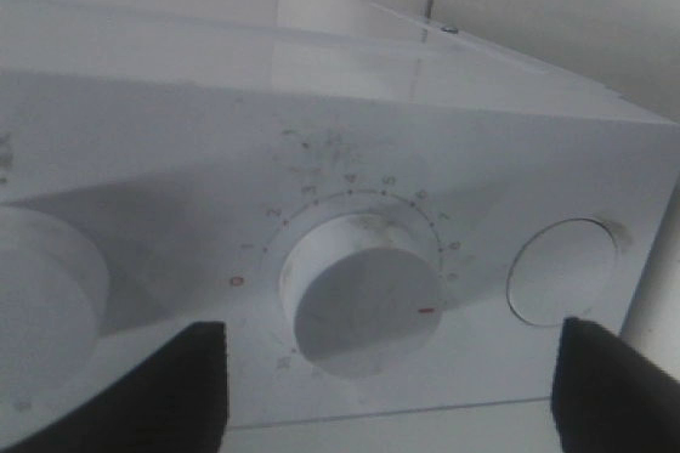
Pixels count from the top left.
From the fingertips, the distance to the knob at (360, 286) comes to one inch.
